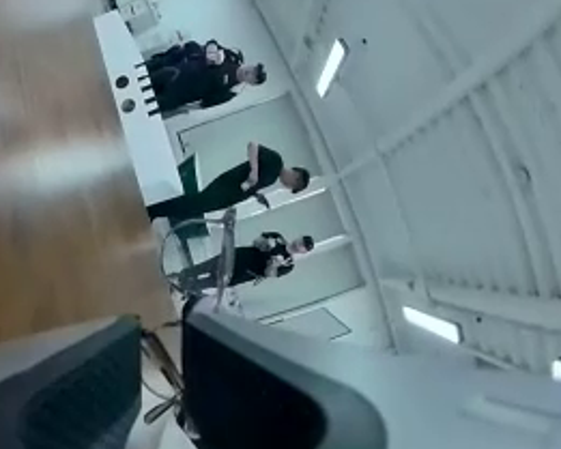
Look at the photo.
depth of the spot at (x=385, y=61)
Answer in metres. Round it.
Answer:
Depth: 3.2 m.
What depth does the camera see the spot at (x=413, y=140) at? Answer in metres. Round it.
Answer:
3.4 m or so.
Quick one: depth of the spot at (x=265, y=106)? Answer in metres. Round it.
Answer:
About 4.7 m.
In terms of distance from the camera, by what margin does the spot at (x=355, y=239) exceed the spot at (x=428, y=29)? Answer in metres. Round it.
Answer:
Depth difference is 2.6 m.
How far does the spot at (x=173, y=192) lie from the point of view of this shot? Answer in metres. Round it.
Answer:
Somewhere near 2.3 m.
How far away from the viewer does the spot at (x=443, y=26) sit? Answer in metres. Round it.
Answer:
2.3 m from the camera.
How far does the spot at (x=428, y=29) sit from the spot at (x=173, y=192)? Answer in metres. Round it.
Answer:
~2.4 m
